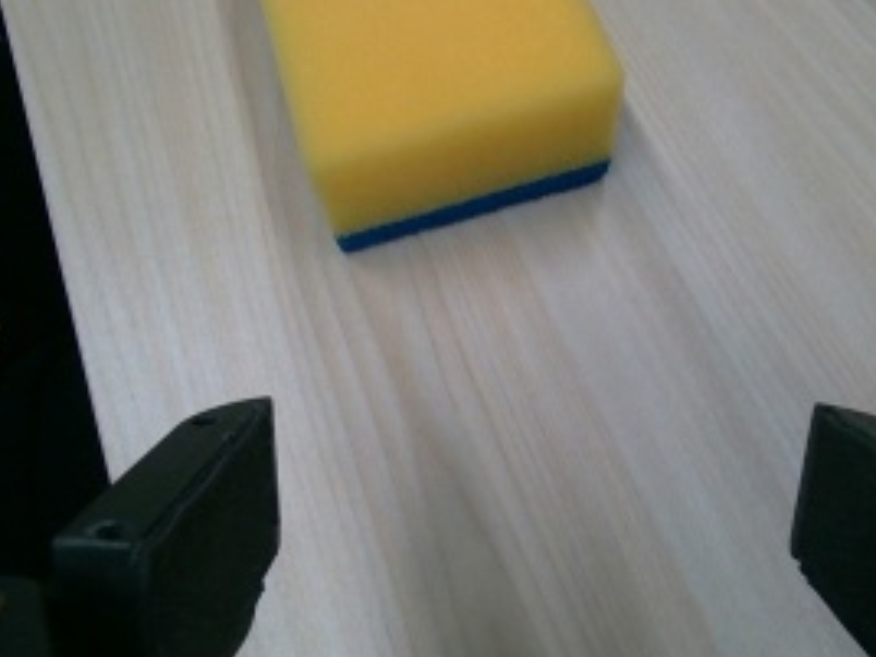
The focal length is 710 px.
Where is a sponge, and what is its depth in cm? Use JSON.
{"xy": [446, 93], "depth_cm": 14.4}
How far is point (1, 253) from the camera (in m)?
0.287
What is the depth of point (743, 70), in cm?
18.3
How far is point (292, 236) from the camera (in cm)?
17.5
